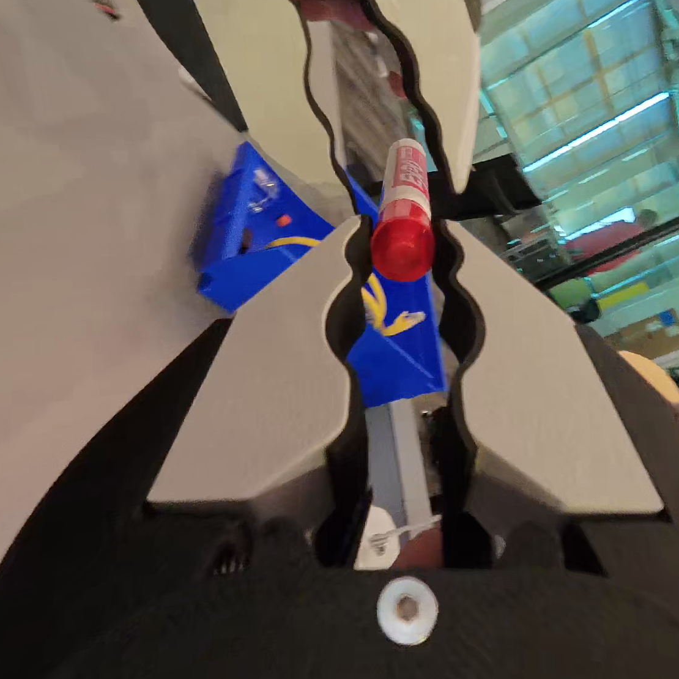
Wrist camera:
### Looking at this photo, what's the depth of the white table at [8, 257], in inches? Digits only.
13.2

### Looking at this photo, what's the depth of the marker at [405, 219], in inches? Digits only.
5.0

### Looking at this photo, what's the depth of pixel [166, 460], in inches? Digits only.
3.0

